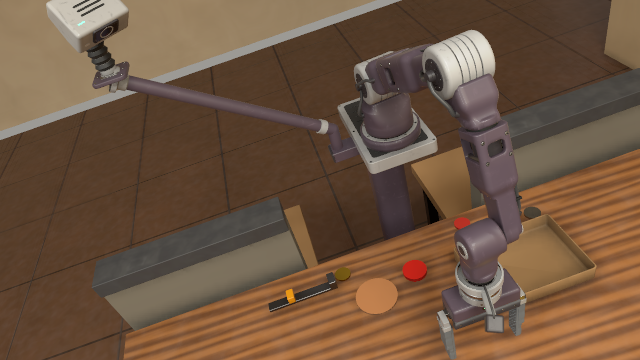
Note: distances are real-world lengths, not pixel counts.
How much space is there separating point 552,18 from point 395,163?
9.236 ft

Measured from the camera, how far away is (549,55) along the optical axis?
2869 millimetres

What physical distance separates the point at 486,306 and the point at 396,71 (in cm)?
37.6

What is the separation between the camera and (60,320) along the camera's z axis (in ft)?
7.33

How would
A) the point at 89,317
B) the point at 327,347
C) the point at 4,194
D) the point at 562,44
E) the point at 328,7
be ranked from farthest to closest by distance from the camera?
the point at 328,7, the point at 4,194, the point at 562,44, the point at 89,317, the point at 327,347

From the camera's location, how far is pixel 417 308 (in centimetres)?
97.1

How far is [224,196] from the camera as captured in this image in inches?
103.58

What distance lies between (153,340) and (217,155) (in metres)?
1.97

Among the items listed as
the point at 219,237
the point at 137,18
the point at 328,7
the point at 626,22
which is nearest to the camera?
the point at 219,237

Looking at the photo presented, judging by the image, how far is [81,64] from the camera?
12.888 ft

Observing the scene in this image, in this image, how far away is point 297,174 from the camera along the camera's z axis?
261.5cm

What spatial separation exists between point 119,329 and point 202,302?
1.19m

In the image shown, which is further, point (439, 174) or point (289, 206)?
point (289, 206)

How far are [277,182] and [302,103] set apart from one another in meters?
0.78

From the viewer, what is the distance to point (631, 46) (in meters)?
2.52

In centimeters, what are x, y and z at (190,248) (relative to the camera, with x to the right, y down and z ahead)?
(-28.2, 14.9, 103.8)

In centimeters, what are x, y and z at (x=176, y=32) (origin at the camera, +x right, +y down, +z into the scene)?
(-119.2, -122.5, 395.3)

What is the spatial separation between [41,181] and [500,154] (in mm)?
3413

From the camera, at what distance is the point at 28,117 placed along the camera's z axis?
4085 millimetres

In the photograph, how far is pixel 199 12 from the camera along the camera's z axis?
390.1 centimetres

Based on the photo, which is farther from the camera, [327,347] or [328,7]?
[328,7]

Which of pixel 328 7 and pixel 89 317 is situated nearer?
pixel 89 317

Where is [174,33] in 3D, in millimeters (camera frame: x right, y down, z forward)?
(-1209, -1217, 3954)
